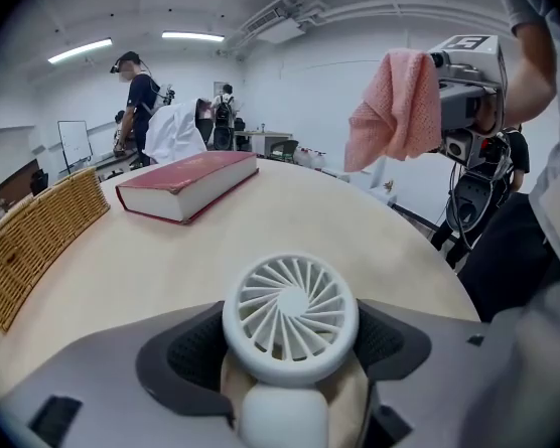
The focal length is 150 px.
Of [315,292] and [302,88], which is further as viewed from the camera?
[302,88]

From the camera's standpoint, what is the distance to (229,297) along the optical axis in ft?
0.218

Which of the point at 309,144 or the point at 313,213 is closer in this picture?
the point at 313,213

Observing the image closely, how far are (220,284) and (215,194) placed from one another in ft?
0.540

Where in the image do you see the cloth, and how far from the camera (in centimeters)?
[396, 109], 7.5 centimeters

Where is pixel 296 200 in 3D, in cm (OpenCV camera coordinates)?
(2.9, -4.1, 26.6)

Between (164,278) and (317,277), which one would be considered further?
(164,278)

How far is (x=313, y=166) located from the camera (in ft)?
8.720

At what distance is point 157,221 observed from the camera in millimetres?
192

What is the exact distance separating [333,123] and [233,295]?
3.009 metres

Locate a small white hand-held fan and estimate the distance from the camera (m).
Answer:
(291, 319), 0.061 m

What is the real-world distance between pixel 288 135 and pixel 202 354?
12.089 ft

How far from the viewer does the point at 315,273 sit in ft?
0.254

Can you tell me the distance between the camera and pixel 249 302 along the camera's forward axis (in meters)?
0.066

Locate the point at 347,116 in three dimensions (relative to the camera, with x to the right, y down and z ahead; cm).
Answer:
(108.6, -177.1, 206.1)

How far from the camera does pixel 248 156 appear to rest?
0.336m

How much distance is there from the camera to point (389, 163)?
1893 millimetres

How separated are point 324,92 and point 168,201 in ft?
10.561

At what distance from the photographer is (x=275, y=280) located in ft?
0.250
